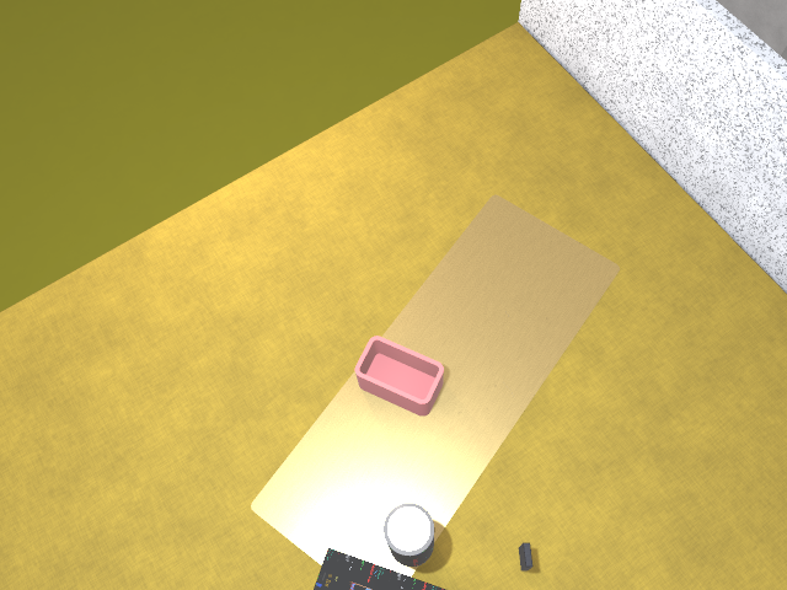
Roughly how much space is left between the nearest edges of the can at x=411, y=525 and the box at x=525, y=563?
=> 10.0 cm.
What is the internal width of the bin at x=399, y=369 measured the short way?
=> 4.8 cm.
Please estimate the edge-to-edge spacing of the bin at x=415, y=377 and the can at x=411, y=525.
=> 13.1 cm.
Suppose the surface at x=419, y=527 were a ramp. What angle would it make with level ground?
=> 0°.
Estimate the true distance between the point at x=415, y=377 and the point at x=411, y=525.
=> 24.0 cm.
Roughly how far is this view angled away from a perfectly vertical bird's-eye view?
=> 25°.
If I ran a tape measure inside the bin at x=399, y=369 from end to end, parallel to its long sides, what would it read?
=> 9.1 cm.
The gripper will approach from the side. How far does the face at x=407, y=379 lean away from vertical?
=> 90°.
